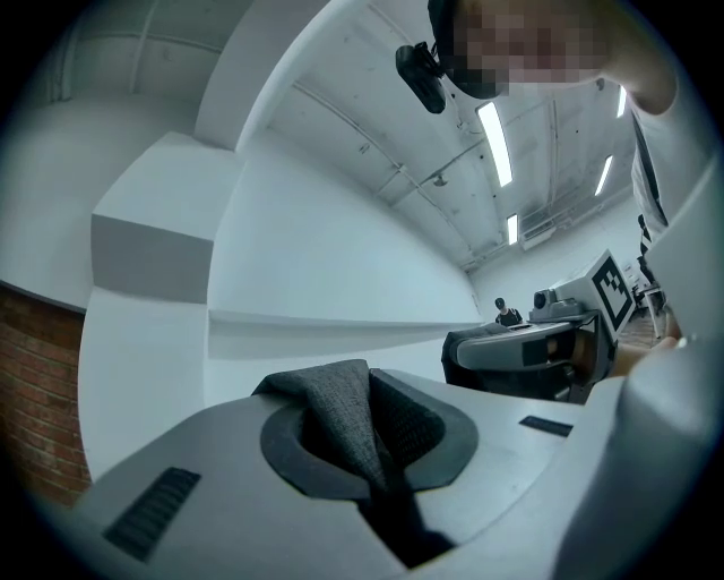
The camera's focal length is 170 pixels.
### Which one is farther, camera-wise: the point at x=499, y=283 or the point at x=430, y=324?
The point at x=499, y=283.

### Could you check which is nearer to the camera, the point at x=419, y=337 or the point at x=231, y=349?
The point at x=231, y=349.

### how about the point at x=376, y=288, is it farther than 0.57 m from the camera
Yep.

